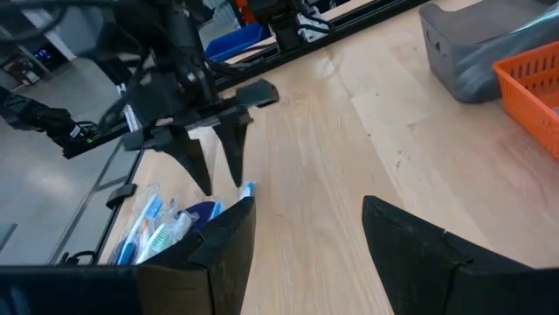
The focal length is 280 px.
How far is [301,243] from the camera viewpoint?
29.8cm

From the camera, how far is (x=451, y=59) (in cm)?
31.7

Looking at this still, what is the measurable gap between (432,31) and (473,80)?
0.08 m

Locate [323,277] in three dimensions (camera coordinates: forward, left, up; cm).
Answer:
(26.4, -4.0, -11.2)

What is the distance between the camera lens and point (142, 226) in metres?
0.35

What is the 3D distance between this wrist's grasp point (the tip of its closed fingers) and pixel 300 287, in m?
0.19

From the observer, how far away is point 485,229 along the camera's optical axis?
0.777ft

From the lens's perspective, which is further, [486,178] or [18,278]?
[486,178]

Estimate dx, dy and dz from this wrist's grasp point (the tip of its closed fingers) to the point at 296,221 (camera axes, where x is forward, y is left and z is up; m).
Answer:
(0.210, -0.007, -0.053)

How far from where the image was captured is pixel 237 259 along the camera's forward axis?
0.254ft

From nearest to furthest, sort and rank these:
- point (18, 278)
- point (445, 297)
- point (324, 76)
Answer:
point (18, 278), point (445, 297), point (324, 76)

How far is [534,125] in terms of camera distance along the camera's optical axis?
0.845 ft

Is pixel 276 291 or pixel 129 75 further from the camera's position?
pixel 129 75

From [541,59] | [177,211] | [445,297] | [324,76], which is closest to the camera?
[445,297]

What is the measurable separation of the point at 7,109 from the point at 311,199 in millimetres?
685

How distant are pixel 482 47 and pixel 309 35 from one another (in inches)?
14.35

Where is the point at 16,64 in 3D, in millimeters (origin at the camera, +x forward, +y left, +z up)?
(4528, 4280, 1524)

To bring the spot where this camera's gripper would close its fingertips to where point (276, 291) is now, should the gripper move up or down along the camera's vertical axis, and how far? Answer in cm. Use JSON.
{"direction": "down", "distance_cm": 11.0}

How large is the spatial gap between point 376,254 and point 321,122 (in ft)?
1.12

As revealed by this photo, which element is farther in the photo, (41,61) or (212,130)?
(41,61)

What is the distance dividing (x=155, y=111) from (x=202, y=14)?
0.505 ft

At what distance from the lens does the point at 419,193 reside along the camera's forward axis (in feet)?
0.93

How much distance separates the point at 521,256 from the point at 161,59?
358 millimetres

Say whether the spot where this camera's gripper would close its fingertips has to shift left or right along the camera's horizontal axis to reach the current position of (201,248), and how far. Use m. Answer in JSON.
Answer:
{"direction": "left", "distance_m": 0.029}

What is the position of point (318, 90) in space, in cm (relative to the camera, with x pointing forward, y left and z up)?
(48.3, -6.4, 11.6)

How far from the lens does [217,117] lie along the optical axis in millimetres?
297

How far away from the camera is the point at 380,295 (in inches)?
9.26
